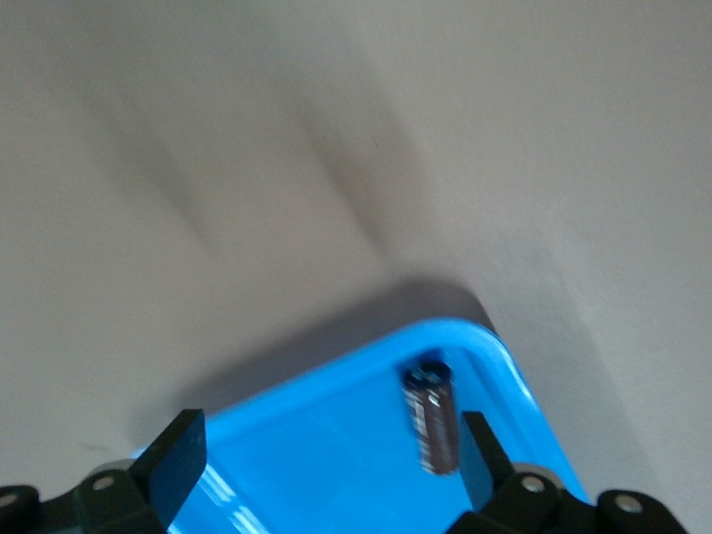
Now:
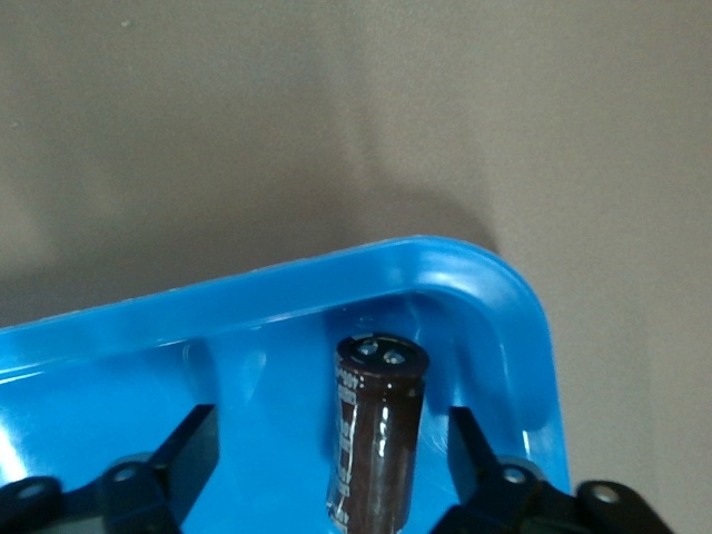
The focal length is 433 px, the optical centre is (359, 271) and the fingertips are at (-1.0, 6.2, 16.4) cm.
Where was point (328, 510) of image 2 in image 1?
[421, 464]
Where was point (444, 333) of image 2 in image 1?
[459, 354]
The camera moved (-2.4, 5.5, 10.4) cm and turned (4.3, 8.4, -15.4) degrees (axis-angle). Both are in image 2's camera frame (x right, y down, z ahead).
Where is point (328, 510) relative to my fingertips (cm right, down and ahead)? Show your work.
Match in image 1: (421, 464)
Lens distortion: small
With the camera's turn undone = (421, 464) rotated by (-4.3, -8.4, 15.4) degrees = (299, 505)
Parallax in x = 299 − 328 = -29 px
Pixels from centre = 299 − 359 = -60 px
Depth = (focal length × move right − pixels from centre × move ahead) ÷ parallax = (433 × (-2.4) − (-60) × 10.4) ÷ (-29) = (-1039.2 − (-624)) ÷ (-29) = -415.2 ÷ (-29) = 14.3 cm
Right of the camera = (x − centre x) × depth ÷ focal length = (328 − 359) × 14.3 ÷ 433 = -1.0 cm
Down from the camera = (y − centre y) × depth ÷ focal length = (510 − 271) × 14.3 ÷ 433 = 7.9 cm
From the fingertips = (right, down, depth) − fingertips = (-1.0, 7.9, 14.3) − (-1.0, 6.2, 16.4) = (0.0, 1.7, -2.1) cm
Would closing now pinch that exact spot? maybe
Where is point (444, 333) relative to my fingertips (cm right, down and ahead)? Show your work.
Match in image 1: (459, 354)
Lens distortion: small
With the camera's turn undone = (459, 354) rotated by (-4.3, -8.4, 15.4) degrees = (366, 401)
Parallax in x = 366 − 444 = -78 px
Pixels from centre = 366 − 359 = 7 px
Depth = (focal length × move right − pixels from centre × move ahead) ÷ parallax = (433 × (-2.4) − 7 × 10.4) ÷ (-78) = (-1039.2 − 72.8) ÷ (-78) = -1112 ÷ (-78) = 14.3 cm
Right of the camera = (x − centre x) × depth ÷ focal length = (444 − 359) × 14.3 ÷ 433 = 2.8 cm
Down from the camera = (y − centre y) × depth ÷ focal length = (333 − 271) × 14.3 ÷ 433 = 2.0 cm
From the fingertips = (right, down, depth) − fingertips = (2.8, 2.0, 14.3) − (-1.0, 6.2, 16.4) = (3.8, -4.2, -2.1) cm
Would closing now pinch that exact spot? no
